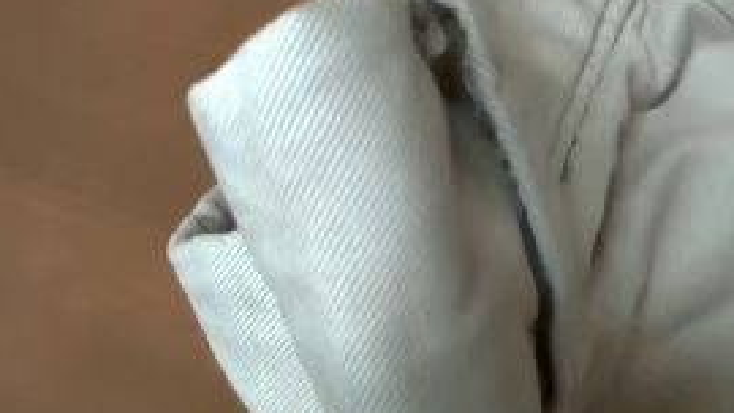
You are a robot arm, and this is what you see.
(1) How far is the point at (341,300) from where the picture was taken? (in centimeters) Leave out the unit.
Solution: 8.3
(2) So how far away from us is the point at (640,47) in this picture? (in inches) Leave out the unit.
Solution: 8.8
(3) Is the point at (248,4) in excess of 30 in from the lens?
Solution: Nope
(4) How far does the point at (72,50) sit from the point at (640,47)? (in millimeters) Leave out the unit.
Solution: 269
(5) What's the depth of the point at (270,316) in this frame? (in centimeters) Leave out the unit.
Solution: 9.2
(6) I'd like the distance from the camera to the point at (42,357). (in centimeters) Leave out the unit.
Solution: 35.7
